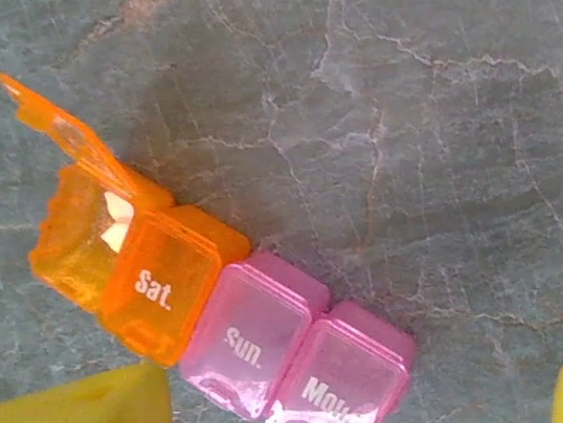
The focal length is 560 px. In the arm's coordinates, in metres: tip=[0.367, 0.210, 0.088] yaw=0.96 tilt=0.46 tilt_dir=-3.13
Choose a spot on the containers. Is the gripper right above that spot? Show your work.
Containers: pixel (219, 303)
Going straight down, the gripper lands at: (428, 285)
Offset right in the image ~ -0.053 m
Offset up in the image ~ -0.002 m
Image right, in the arm's axes = (cos(yaw), sin(yaw)) = (cos(0.96), sin(0.96)) = (0.574, 0.819)
Image up, in the arm's axes = (-sin(yaw), cos(yaw)) = (-0.819, 0.574)
Move = offset right * image right + offset up * image up = -0.053 * (0.574, 0.819) + (-0.002) * (-0.819, 0.574) = (-0.029, -0.045) m
New position = tip + move = (0.367, 0.210) + (-0.029, -0.045) = (0.338, 0.165) m
Distance to move = sqrt((-0.029)**2 + (-0.045)**2) = 0.054 m
Lined up (within 0.02 m)? 0.054 >= 0.02, so no
